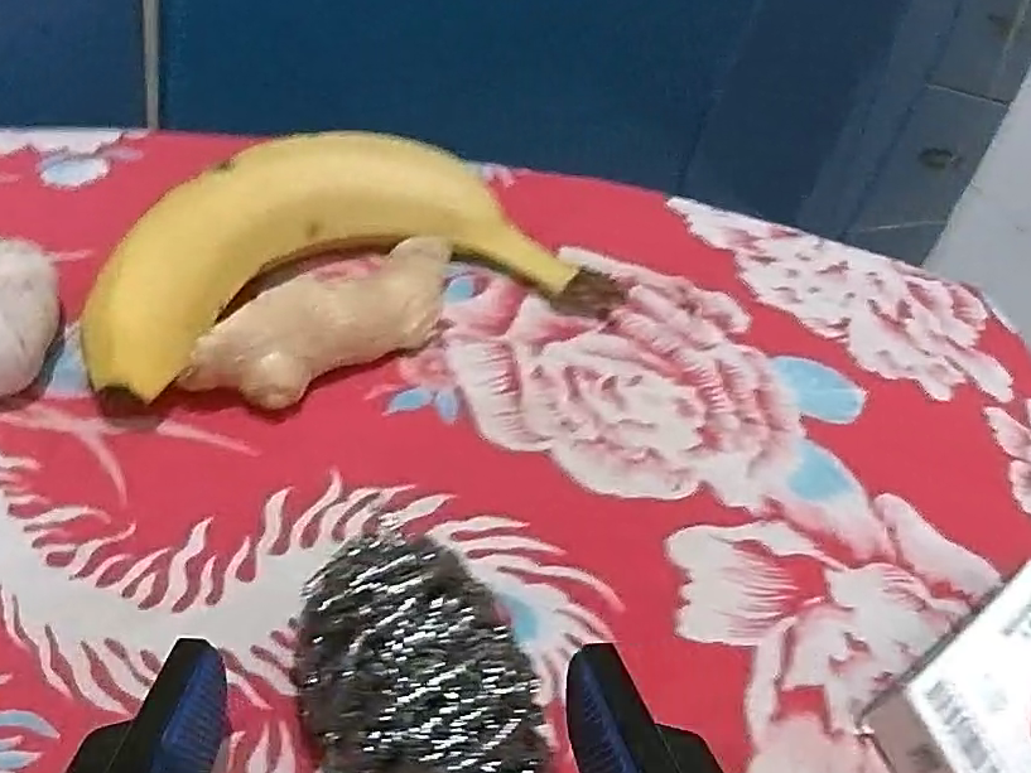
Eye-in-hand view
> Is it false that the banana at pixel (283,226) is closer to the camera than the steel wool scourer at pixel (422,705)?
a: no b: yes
b
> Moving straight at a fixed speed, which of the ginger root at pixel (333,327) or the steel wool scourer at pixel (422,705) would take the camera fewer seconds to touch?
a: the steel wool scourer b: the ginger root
a
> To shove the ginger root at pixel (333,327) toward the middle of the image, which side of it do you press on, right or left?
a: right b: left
b
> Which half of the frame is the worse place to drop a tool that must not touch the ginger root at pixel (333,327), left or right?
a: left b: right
a
